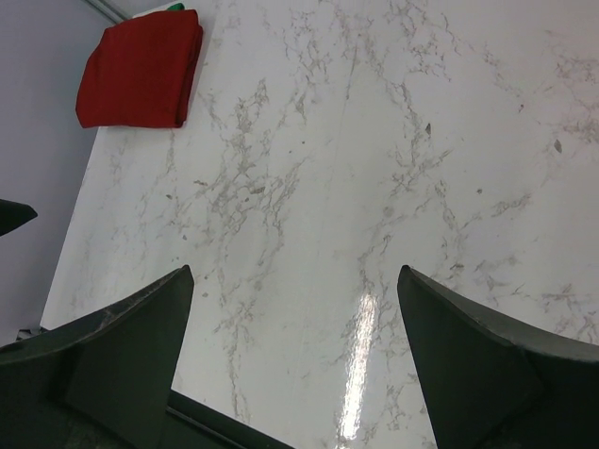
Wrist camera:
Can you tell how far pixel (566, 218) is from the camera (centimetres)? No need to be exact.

34 cm

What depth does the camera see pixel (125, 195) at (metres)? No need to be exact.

0.68 m

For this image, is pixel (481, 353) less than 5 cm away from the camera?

nope

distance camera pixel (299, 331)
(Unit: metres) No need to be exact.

0.44 m

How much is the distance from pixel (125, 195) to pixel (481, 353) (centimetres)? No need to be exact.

71 cm

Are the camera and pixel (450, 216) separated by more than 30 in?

nope

